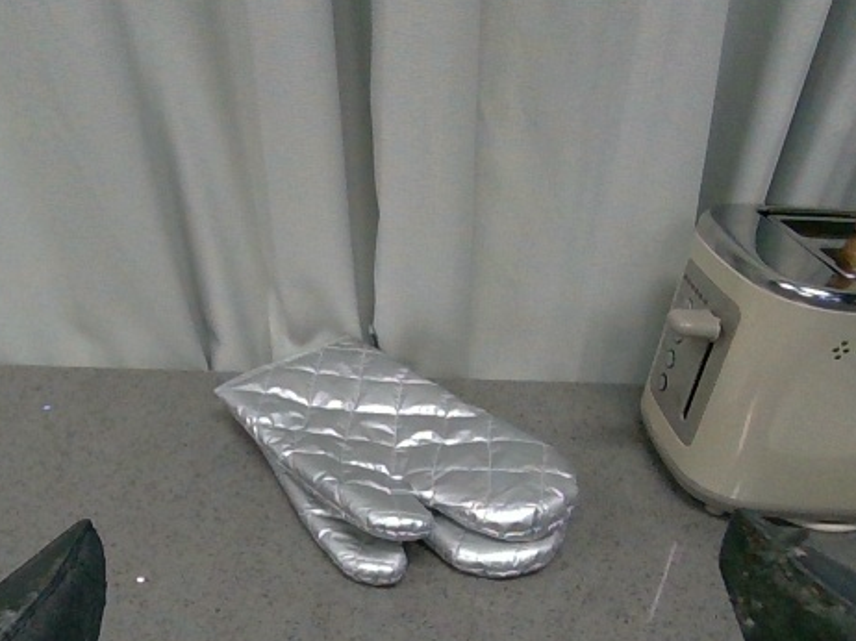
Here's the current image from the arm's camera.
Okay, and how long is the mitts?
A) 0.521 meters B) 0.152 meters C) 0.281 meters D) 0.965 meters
C)
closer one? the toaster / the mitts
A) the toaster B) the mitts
A)
